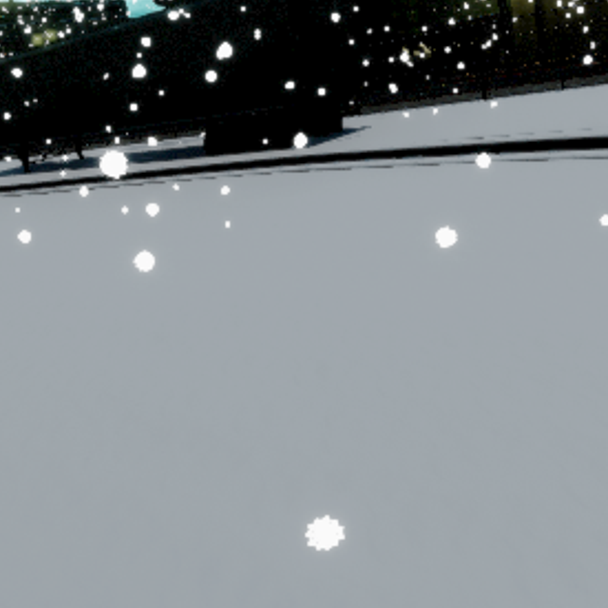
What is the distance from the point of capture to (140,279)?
8.10m

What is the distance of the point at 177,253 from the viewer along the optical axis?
906 centimetres

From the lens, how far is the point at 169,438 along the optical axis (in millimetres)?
4327

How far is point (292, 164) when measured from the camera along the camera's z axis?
48.1 ft

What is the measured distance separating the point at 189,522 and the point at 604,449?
202 cm

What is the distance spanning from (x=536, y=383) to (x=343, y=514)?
154 centimetres

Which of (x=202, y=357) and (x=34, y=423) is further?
(x=202, y=357)

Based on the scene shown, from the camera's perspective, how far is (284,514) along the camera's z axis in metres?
3.45

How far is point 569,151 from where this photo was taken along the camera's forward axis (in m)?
10.7

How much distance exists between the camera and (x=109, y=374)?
216 inches

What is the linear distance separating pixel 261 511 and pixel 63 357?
3.18m

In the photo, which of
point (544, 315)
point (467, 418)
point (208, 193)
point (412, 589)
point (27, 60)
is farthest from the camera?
point (27, 60)

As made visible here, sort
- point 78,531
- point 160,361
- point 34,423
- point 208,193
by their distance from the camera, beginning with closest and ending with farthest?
point 78,531 < point 34,423 < point 160,361 < point 208,193

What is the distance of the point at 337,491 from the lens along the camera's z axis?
3.56 metres

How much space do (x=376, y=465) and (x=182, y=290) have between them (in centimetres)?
410

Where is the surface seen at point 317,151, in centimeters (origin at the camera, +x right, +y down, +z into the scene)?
(24, -320, 1442)

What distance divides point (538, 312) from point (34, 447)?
357 cm

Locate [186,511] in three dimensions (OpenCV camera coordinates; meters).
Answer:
(-0.59, 1.01, 3.59)

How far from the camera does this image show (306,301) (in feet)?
20.8

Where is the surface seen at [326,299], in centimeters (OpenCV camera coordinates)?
(18, -6, 630)

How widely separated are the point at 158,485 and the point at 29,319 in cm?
411

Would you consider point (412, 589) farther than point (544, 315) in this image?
No

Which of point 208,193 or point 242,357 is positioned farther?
point 208,193
